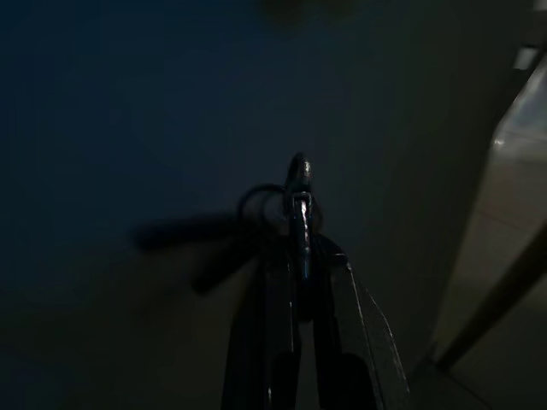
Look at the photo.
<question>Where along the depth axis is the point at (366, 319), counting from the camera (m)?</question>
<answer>The depth is 0.075m.</answer>
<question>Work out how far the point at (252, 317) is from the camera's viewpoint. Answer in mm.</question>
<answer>Around 75mm.</answer>
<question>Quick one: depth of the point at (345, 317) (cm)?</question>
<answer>Depth: 7.4cm.</answer>
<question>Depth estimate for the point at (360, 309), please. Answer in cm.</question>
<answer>The point at (360, 309) sits about 7.7cm away.</answer>
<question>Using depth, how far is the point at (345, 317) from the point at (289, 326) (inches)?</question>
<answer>0.5in</answer>
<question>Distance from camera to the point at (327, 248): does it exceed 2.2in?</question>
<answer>yes</answer>
